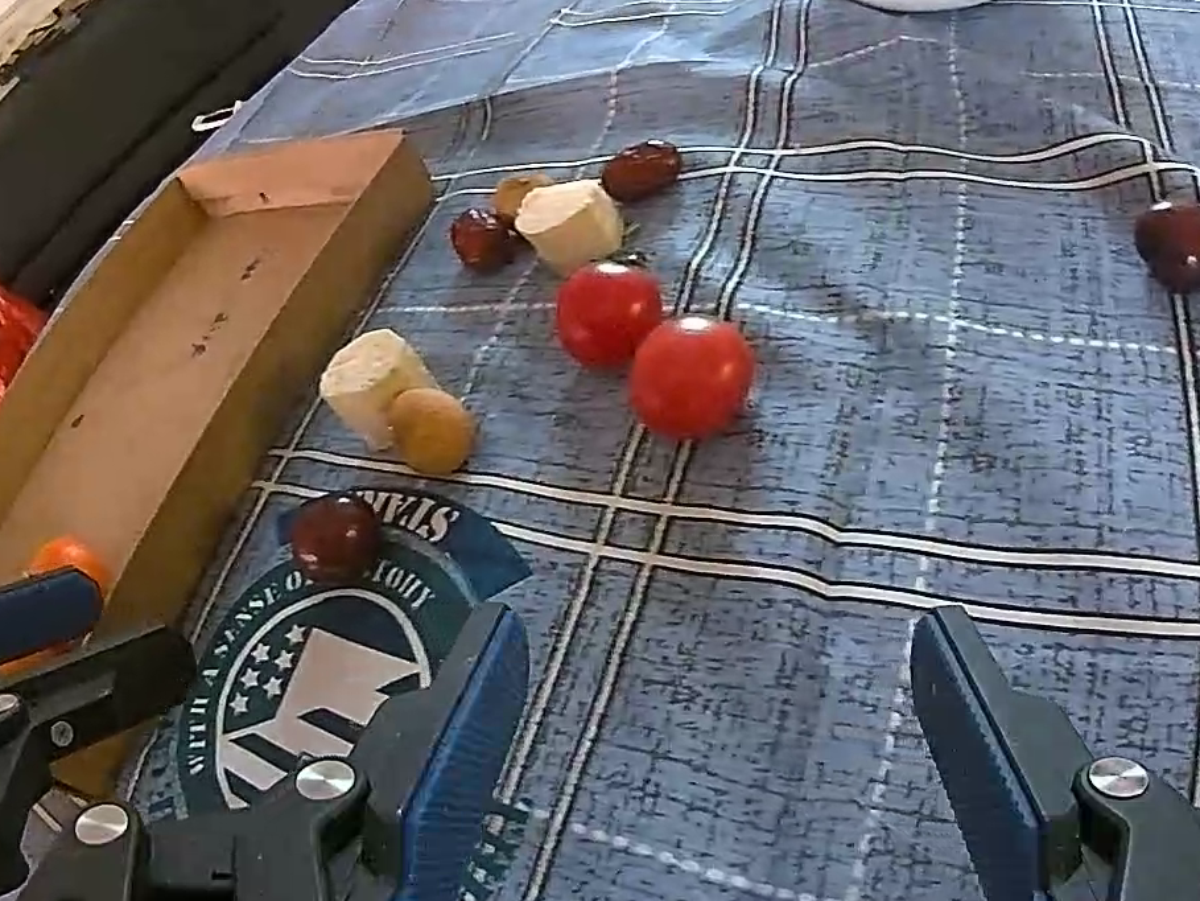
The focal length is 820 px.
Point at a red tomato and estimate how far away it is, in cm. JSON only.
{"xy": [689, 379], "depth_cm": 21.3}
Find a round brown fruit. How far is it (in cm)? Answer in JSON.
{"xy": [1180, 242], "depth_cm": 20.4}
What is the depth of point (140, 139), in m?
0.98
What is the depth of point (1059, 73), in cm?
29.4
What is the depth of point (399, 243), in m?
0.33
